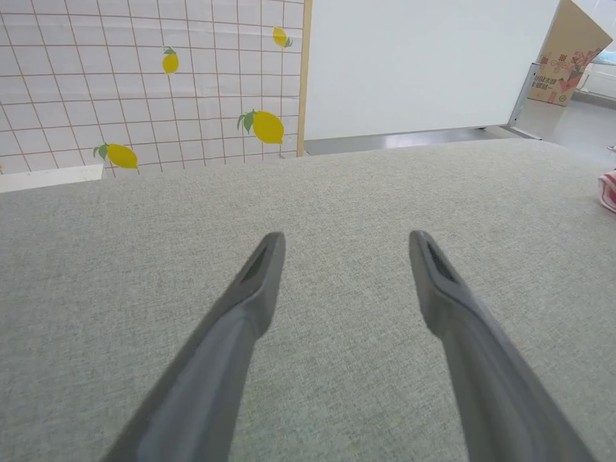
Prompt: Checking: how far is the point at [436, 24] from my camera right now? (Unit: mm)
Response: Depth: 1029 millimetres.

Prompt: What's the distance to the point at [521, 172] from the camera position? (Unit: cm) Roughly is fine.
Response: Looks like 36 centimetres.

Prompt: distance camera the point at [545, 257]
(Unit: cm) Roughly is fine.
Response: It's about 22 centimetres away.

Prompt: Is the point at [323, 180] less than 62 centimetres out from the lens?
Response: Yes

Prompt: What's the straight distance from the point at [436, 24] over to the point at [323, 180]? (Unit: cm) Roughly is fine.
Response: Just about 109 centimetres.

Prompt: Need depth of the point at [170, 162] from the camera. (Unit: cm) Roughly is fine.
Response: 79 centimetres, roughly.

